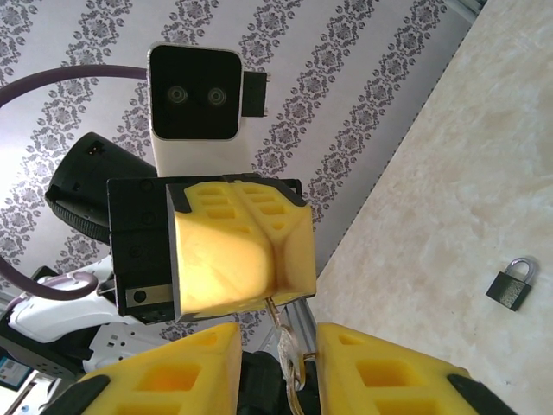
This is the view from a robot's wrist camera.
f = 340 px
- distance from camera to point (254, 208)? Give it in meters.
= 0.122
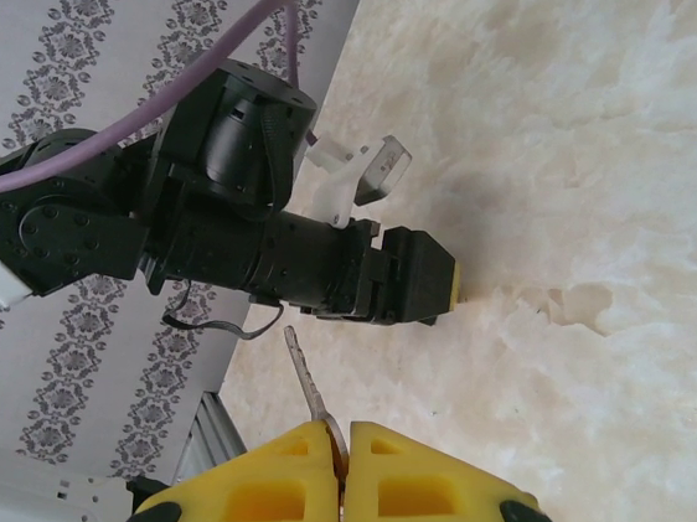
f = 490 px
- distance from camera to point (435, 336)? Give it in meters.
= 0.367
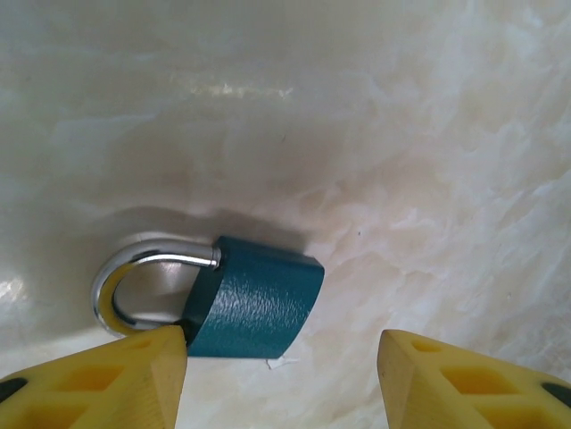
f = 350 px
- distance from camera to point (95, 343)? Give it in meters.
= 0.099
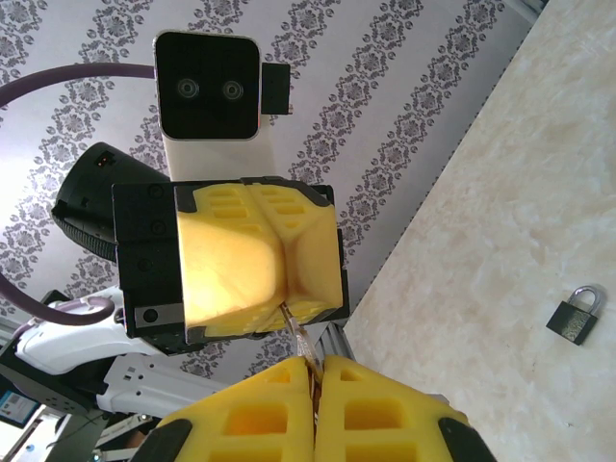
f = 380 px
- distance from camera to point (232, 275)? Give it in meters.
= 0.099
